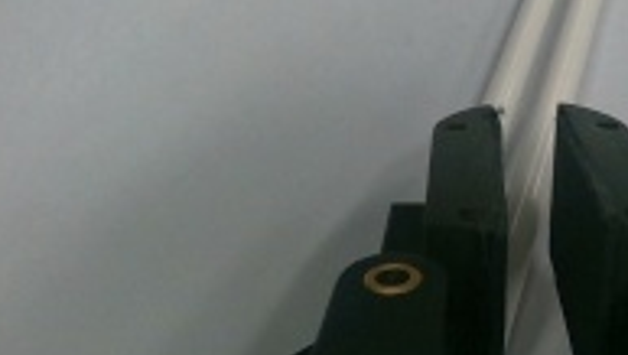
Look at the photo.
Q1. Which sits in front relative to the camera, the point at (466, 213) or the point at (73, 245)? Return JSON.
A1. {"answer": "point at (466, 213)"}

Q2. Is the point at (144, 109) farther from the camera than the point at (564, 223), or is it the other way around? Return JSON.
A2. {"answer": "point at (144, 109)"}

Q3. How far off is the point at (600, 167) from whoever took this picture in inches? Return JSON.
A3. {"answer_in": 3.1}

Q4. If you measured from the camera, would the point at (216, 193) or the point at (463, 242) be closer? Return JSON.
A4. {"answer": "point at (463, 242)"}

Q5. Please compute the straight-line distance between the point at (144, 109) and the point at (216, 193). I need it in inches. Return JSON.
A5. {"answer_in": 0.8}

